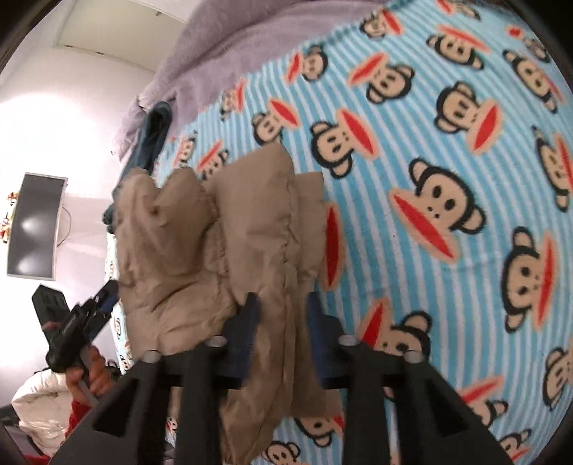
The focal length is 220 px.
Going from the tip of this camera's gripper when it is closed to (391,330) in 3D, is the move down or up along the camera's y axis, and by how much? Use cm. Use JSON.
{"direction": "down", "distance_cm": 3.1}

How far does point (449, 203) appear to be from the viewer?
5.20 inches

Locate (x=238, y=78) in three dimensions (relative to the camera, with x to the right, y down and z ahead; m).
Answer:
(-0.071, -0.272, 0.280)

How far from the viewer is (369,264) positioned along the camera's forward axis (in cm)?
16.8

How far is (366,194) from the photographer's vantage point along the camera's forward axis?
175mm

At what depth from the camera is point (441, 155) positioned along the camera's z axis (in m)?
0.136

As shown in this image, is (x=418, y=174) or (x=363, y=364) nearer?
(x=363, y=364)

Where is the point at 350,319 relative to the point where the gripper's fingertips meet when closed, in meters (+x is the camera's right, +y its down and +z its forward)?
(0.056, 0.026, 0.041)

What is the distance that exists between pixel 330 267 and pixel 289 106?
197 mm

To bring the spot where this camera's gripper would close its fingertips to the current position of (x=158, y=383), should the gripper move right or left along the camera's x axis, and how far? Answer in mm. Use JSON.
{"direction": "left", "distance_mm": 45}

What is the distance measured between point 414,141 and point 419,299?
0.131 meters

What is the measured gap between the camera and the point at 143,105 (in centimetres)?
54.8

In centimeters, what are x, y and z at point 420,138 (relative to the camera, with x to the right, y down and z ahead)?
(12.0, -9.3, 14.7)

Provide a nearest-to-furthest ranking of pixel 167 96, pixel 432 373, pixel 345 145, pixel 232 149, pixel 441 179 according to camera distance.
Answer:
pixel 432 373 < pixel 441 179 < pixel 345 145 < pixel 232 149 < pixel 167 96

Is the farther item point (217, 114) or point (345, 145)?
point (217, 114)

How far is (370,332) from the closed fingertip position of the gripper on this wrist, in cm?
8.3

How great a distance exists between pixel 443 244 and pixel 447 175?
0.056m

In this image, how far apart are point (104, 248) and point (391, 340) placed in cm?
163.4

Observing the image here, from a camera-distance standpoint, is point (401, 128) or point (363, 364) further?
point (401, 128)

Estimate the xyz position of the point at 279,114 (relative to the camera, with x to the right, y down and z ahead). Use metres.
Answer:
(-0.003, -0.163, 0.240)

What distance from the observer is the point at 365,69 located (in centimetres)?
17.6

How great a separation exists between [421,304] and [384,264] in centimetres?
4.4

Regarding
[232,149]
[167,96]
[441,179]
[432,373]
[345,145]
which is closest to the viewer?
[432,373]

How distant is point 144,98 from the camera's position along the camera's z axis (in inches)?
21.78

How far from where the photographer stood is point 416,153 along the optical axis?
14.9 centimetres

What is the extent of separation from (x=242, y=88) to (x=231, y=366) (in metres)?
0.352

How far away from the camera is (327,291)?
186 millimetres
